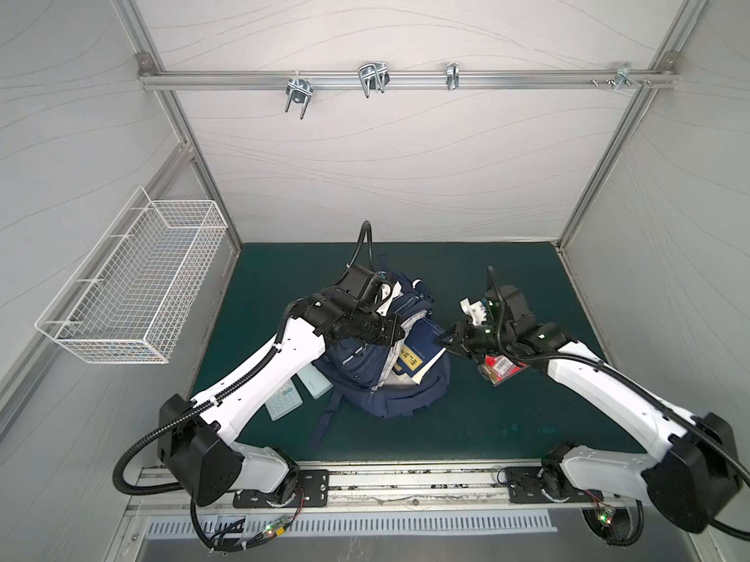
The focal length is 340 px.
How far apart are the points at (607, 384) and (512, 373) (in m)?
0.434
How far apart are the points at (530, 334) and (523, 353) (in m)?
0.041
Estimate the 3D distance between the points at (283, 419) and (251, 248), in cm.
65.8
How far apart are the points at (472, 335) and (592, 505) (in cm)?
46.3
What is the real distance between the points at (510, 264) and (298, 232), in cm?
75.7
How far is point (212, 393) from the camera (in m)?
0.434
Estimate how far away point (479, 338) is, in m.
0.688
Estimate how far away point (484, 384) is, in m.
0.912
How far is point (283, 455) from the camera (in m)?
0.662
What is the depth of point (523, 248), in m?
1.257
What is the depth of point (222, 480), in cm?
43.3
